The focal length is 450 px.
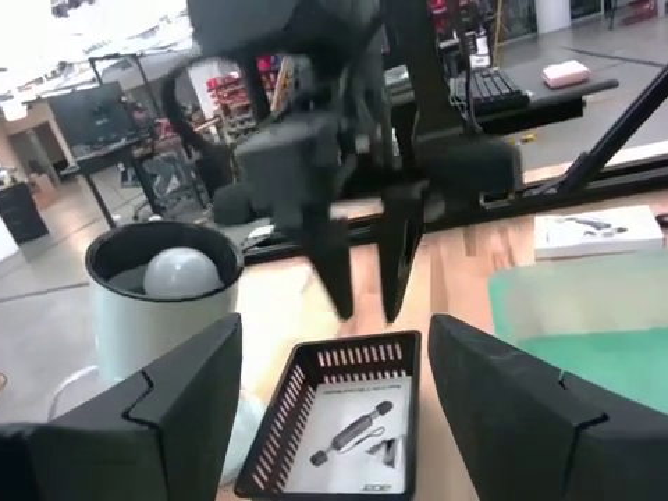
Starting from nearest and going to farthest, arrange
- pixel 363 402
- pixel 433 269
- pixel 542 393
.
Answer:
pixel 542 393 < pixel 363 402 < pixel 433 269

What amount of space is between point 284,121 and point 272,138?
11 mm

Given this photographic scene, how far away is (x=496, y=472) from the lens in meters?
0.080

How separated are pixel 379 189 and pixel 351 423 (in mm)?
227

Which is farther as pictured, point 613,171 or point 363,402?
point 613,171

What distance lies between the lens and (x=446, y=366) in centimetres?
9.7

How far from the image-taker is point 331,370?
449 millimetres

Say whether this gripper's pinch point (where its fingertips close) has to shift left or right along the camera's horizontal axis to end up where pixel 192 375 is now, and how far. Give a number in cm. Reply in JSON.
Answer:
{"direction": "left", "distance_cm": 2.3}

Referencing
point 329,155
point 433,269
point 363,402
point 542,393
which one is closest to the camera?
point 542,393

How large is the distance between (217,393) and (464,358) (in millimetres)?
47

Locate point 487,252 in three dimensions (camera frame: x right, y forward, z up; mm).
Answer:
(197, 601, -3)

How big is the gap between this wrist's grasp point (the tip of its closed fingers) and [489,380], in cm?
3.9

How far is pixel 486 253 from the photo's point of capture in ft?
1.957

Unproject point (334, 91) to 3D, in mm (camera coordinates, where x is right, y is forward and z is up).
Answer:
(0, 210, 74)

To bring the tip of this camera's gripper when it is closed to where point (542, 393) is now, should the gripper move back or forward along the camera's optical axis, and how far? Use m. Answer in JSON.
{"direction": "back", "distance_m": 0.040}

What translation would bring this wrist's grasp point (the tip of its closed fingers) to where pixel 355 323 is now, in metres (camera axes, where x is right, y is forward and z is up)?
(0.024, 0.430, -0.067)

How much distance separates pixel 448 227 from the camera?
0.688 metres

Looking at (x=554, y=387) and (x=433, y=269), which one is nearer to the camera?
(x=554, y=387)

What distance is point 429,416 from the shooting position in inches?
15.68

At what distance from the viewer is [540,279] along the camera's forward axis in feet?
1.402

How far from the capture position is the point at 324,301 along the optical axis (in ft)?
1.997

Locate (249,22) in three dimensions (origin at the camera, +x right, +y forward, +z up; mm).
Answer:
(-38, 199, 102)

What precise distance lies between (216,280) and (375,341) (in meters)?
0.179

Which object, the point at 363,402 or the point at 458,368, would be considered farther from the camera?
the point at 363,402

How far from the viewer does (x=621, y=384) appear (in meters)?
0.363

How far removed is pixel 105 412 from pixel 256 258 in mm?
735
